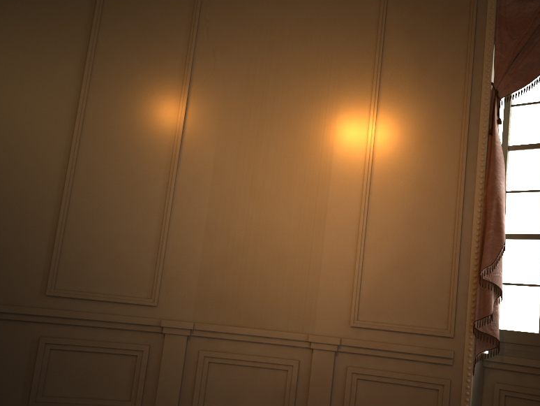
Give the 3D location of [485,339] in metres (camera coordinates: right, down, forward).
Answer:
(1.38, 0.88, 3.84)

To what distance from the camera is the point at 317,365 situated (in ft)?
13.5

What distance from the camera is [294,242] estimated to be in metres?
4.35

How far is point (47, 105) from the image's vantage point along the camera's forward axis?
4.34 metres

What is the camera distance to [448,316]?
391 cm

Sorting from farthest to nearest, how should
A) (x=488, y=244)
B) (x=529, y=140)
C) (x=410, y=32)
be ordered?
(x=410, y=32)
(x=529, y=140)
(x=488, y=244)

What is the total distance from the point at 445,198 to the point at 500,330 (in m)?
0.95

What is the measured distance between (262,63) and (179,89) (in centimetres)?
63

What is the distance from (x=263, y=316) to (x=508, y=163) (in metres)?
2.00

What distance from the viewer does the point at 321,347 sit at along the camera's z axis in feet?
13.5

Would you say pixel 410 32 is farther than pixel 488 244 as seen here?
Yes

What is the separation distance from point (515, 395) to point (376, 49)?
8.44ft

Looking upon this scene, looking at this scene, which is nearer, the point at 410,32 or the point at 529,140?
the point at 529,140

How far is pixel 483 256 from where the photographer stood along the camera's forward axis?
3.72m

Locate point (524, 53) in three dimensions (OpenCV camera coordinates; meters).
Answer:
(1.68, -0.99, 3.97)

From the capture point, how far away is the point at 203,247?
4.40 metres

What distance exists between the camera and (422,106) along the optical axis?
428 cm

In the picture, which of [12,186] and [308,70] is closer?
[12,186]

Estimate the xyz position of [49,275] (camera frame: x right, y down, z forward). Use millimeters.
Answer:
(-1430, 475, 4190)

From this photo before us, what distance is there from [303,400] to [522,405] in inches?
56.1

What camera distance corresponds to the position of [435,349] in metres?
3.87

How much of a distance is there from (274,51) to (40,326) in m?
2.49

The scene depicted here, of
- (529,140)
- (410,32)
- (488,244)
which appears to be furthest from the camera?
(410,32)
